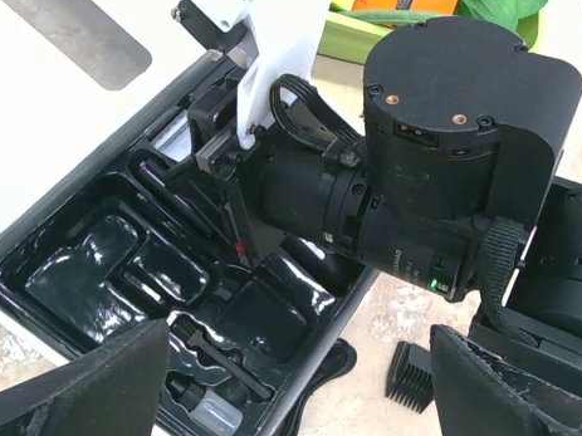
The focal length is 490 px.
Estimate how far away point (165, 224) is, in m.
0.354
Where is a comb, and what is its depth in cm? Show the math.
Position in the image: (410, 386)
Endpoints: (404, 405), (423, 349)
Size in pixels = sqrt((423 - 404)^2 + (405 - 349)^2) = 59 px
Physical size ≈ 5.2 cm
Depth = focal length * physical size / size in pixels = 490 * 5.2 / 59 = 43.2 cm
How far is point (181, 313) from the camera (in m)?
0.332
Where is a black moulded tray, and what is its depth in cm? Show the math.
Position in the image: (103, 258)
Endpoints: (82, 162), (330, 347)
Size in pixels = sqrt((330 - 82)^2 + (347 - 162)^2) = 309 px
Physical size ≈ 21.1 cm
Depth = focal length * physical size / size in pixels = 490 * 21.1 / 309 = 33.5 cm
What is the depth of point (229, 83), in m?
0.240
